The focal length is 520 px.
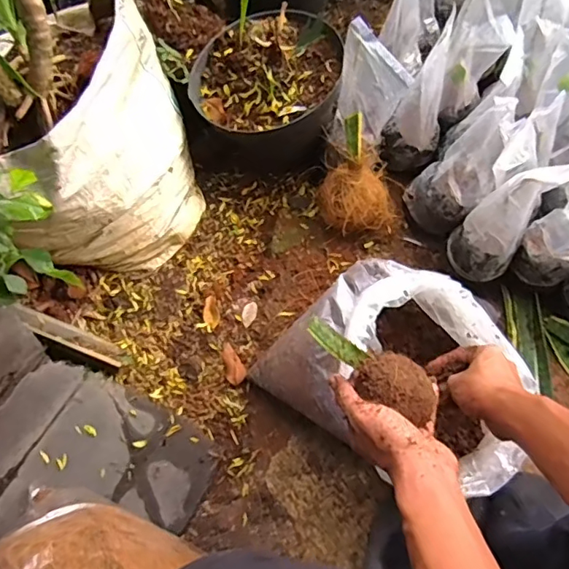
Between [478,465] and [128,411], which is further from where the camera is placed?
[128,411]

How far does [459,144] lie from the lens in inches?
29.97

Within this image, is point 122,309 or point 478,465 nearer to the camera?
point 478,465

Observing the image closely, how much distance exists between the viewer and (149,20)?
32.18 inches

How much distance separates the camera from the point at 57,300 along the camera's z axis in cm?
79.0

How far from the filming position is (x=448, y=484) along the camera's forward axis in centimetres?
40.3

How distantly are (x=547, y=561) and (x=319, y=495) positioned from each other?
10.86 inches

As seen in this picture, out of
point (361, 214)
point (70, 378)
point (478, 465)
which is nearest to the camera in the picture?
point (478, 465)

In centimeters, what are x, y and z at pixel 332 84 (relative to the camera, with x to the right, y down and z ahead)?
(7.0, -29.3, 75.5)

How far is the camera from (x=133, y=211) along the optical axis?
733mm

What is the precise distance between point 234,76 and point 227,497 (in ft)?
2.073

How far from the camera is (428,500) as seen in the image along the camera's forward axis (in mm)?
387

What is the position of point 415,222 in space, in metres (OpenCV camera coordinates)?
(0.203, -0.097, 0.799)

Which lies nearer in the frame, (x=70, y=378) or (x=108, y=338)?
(x=70, y=378)

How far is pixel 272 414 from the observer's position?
28.50 inches

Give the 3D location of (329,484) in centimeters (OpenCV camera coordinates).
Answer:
(5.9, 26.5, 68.7)

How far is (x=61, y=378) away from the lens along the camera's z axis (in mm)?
673

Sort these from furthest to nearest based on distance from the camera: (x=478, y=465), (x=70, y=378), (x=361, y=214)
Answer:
(x=361, y=214), (x=70, y=378), (x=478, y=465)

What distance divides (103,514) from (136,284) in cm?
33.2

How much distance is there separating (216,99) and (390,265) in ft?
1.240

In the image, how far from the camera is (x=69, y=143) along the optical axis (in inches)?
24.01

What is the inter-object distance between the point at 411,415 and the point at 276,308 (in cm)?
34.4

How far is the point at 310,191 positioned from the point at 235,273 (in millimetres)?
188
